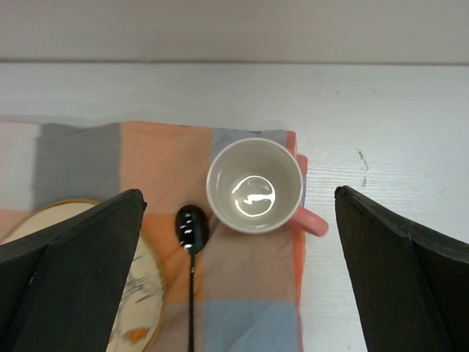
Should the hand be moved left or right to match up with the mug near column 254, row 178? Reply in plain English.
To bring the tool in line with the mug near column 254, row 178, nudge it right.

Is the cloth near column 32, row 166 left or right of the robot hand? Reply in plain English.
With respect to the fingers, the cloth near column 32, row 166 is located on the left.

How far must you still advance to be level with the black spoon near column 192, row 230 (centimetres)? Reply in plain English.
Counting only the direction the gripper points, the black spoon near column 192, row 230 is ahead of the jaw tips by 8 centimetres.

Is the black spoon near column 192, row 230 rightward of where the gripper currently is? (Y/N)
N.

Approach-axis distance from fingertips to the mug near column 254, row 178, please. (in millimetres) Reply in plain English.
The forward distance from the fingertips along the gripper's axis to the mug near column 254, row 178 is 126 millimetres.

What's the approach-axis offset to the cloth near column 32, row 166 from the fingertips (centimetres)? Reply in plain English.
The axial distance from the jaws to the cloth near column 32, row 166 is 14 centimetres.

